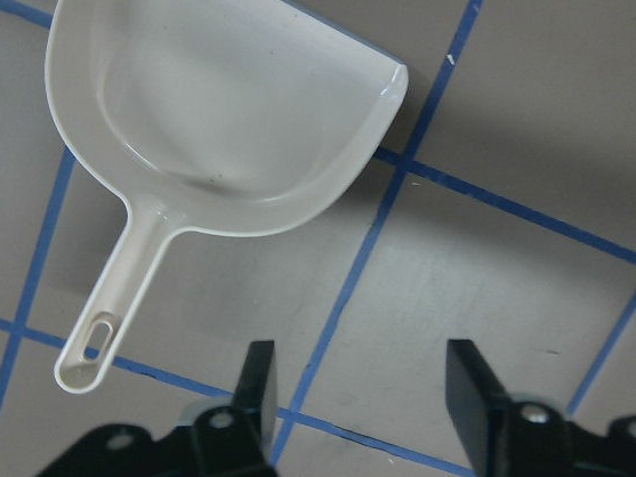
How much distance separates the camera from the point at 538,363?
0.468 m

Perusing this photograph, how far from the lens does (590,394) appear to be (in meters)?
0.480

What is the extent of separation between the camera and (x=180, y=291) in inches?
16.91

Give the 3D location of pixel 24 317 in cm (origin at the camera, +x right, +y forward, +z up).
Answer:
(-23.3, 42.7, -6.3)

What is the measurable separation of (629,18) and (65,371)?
0.487 metres

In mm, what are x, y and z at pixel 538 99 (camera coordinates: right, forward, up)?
(169, 406, 106)

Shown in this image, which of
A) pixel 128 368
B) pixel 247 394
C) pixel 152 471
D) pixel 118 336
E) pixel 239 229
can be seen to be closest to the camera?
pixel 152 471

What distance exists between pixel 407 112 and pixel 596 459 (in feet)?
1.091

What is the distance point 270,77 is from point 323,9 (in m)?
0.061

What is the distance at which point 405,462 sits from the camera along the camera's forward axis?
19.17 inches

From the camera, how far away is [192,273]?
0.426 m

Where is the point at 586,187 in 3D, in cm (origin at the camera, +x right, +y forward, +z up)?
(21.6, 42.7, 4.1)

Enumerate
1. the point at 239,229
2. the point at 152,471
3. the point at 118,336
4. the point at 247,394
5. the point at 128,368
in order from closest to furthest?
the point at 152,471 → the point at 247,394 → the point at 118,336 → the point at 239,229 → the point at 128,368

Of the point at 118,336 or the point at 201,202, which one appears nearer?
the point at 118,336

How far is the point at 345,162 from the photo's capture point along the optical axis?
392 mm

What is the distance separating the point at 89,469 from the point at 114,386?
38.7cm

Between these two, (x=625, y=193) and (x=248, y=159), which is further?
(x=625, y=193)

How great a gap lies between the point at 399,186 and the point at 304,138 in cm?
8.3

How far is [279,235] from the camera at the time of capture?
0.422 meters

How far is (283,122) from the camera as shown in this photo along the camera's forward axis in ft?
1.294

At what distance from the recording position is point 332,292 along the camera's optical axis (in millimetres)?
438

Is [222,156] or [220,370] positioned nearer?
[222,156]

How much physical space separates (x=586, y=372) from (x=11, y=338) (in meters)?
0.488
